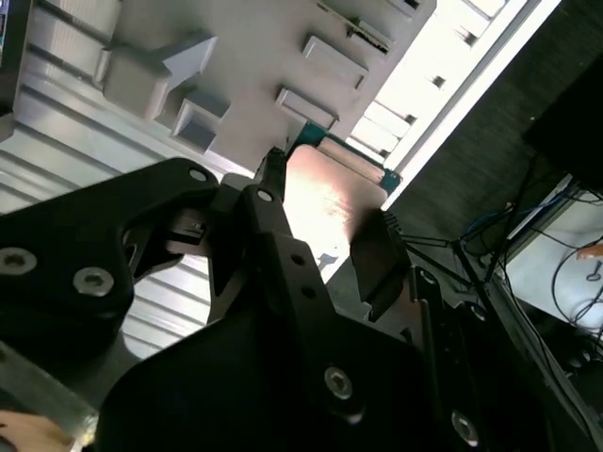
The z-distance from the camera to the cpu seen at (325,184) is 14.4 cm.
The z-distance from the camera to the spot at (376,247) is 14.2 cm.
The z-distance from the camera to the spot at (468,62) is 31.9 cm.
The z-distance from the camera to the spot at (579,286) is 135.5 cm.
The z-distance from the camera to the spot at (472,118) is 116.2 cm.
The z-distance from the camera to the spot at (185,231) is 10.4 cm.
